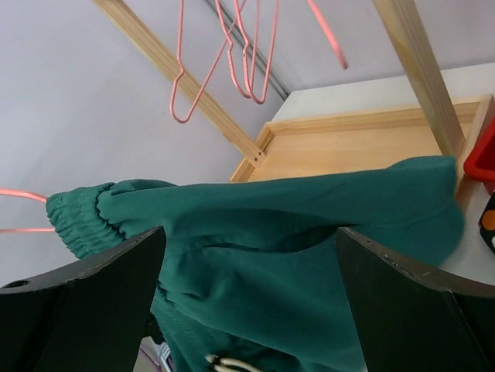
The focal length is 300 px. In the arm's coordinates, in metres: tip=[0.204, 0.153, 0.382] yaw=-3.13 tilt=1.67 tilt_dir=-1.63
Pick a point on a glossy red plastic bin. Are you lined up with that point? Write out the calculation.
Glossy red plastic bin: at (480, 163)
Where the gripper would land if lowered straight down: below the picture
Offset right in the picture ≈ 0.163 m
Offset up in the picture ≈ 0.220 m
Picture right, in the arm's axes = (cos(yaw), sin(yaw)) = (cos(-3.13), sin(-3.13)) = (-1.000, -0.012)
Picture up, in the arm's axes = (-sin(yaw), cos(yaw)) = (0.012, -1.000)
Move = offset right × picture right + offset up × picture up = 0.163 × (-1.000, -0.012) + 0.220 × (0.012, -1.000) = (-0.160, -0.222) m
New position = tip + move = (0.204, 0.153) + (-0.160, -0.222) = (0.044, -0.069) m
Length of the move = √((-0.160)² + (-0.222)²) = 0.274 m
Lined up (within 0.02 m)? 0.274 ≥ 0.02, so no
